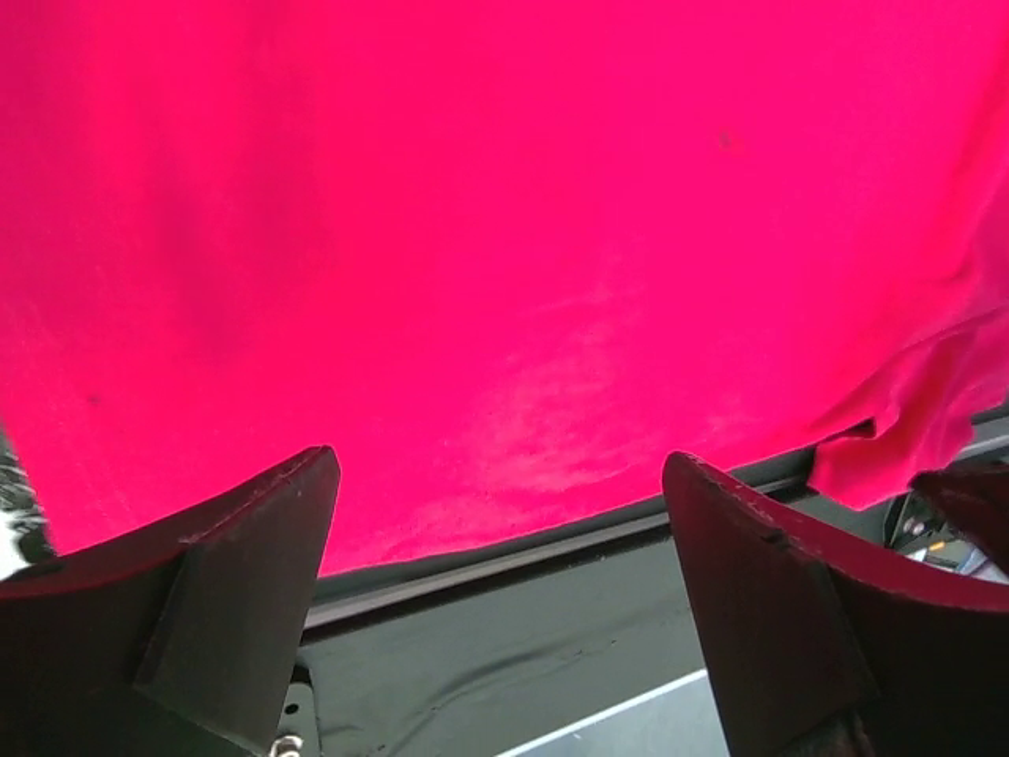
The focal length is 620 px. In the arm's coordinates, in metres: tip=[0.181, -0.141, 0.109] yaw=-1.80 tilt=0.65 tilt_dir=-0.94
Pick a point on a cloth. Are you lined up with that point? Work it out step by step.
Cloth: at (513, 251)
Going straight down, the gripper lands at: (385, 344)
Gap right in the picture ≈ 0.053 m
Gap up in the picture ≈ 0.032 m
Picture right, in the arm's axes = (cos(yaw), sin(yaw)) = (cos(-1.80), sin(-1.80)) = (-0.227, -0.974)
Picture up, in the arm's axes = (-sin(yaw), cos(yaw)) = (0.974, -0.227)
Move = gap right * picture right + gap up * picture up = 0.053 * (-0.227, -0.974) + 0.032 * (0.974, -0.227) = (0.019, -0.059) m
Goal = tip + move = (0.181, -0.141) + (0.019, -0.059) = (0.200, -0.200) m
Distance to move = sqrt(0.019^2 + (-0.059)^2) = 0.062 m
Lined up (within 0.02 m)? 0.062 >= 0.02, so no
